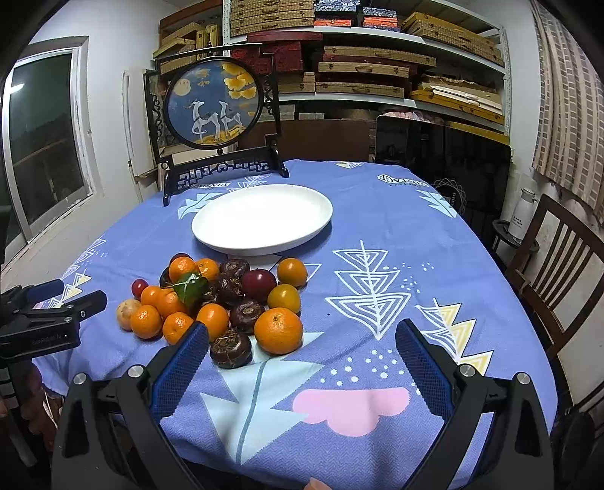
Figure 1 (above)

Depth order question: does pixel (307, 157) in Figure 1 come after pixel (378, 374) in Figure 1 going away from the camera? yes
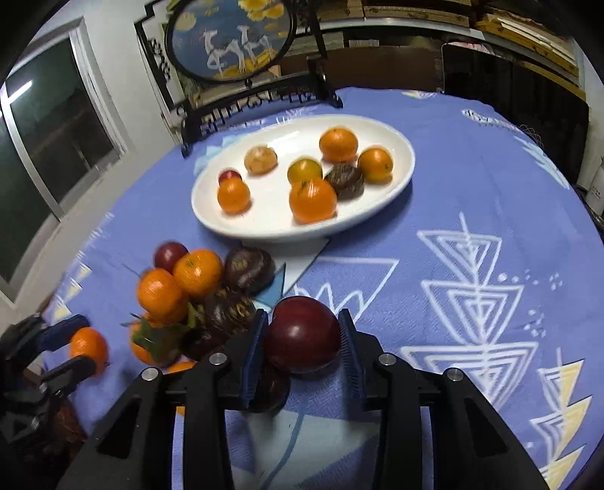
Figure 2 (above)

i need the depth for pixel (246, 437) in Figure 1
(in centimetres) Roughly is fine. approximately 13 cm
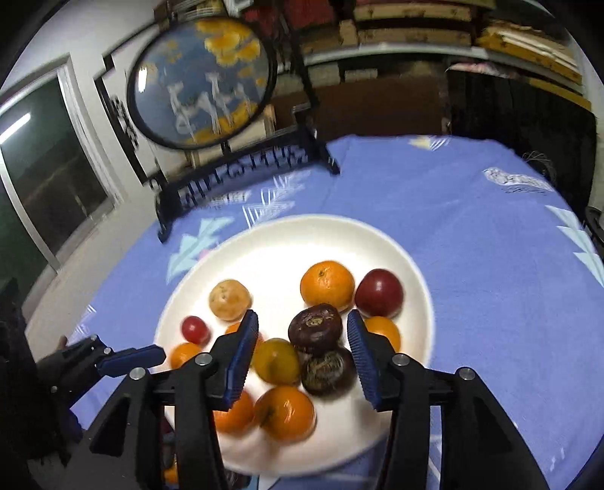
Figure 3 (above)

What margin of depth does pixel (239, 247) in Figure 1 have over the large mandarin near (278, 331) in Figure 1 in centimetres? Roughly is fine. approximately 11 cm
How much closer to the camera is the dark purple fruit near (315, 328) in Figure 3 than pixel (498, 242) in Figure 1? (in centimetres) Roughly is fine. 89 cm
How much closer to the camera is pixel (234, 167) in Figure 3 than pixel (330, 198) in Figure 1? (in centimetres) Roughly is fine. 9 cm
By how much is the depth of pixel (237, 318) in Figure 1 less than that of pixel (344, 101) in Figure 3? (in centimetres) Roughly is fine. 69 cm
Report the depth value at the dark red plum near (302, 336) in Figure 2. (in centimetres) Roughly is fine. approximately 11 cm
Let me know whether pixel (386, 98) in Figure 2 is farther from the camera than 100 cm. no
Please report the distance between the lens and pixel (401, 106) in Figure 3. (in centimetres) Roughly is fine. approximately 84 cm
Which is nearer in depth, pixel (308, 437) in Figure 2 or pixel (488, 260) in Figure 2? pixel (308, 437) in Figure 2
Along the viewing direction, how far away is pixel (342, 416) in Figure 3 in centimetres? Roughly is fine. approximately 14 cm
